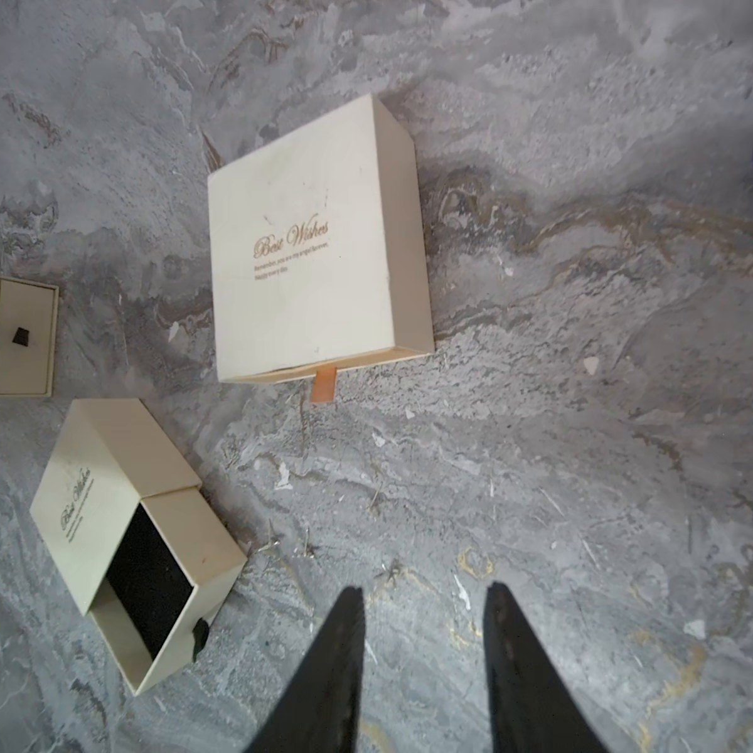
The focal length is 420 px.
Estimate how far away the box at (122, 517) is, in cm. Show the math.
True span ≈ 14.3 cm
Edges: (64, 422), (201, 645)
Span in pixels = √((201 − 64)² + (645 − 422)²) = 262 px
Distance = focal length × true span / span in pixels = 420 × 14.3 / 262 = 22.9 cm
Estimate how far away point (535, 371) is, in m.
0.166
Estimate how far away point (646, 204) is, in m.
0.152
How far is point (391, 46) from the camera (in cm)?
20.3
